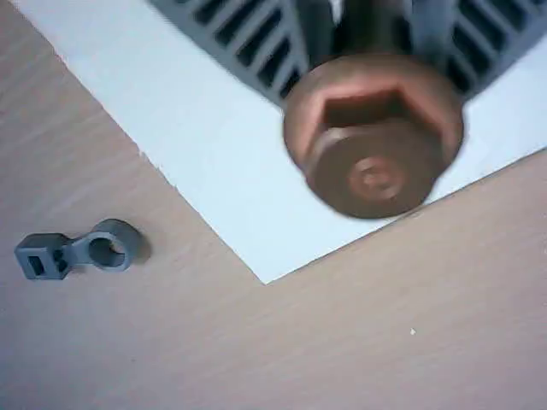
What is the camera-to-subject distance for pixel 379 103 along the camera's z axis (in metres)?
0.06

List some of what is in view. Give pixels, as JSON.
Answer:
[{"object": "bolt", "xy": [374, 136]}]

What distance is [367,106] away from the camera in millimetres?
61

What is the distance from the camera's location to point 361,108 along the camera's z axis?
0.200 ft
